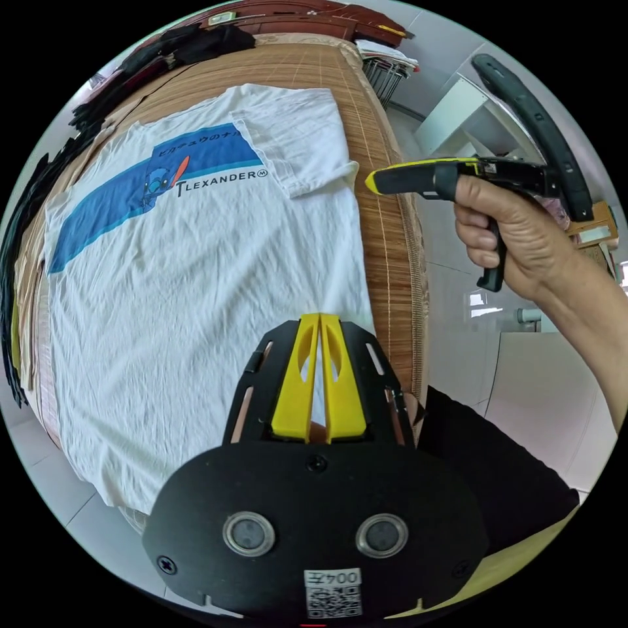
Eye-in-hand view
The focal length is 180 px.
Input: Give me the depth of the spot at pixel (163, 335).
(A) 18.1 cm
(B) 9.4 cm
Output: (A) 18.1 cm
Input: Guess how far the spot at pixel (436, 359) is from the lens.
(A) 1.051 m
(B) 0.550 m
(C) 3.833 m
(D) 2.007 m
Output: (A) 1.051 m
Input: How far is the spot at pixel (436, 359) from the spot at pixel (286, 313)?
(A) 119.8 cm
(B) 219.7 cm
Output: (A) 119.8 cm
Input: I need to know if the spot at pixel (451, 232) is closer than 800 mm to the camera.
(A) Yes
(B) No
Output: (B) No
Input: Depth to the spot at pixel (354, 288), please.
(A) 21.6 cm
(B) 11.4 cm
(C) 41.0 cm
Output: (A) 21.6 cm
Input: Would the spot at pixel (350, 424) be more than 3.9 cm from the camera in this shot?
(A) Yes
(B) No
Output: (A) Yes
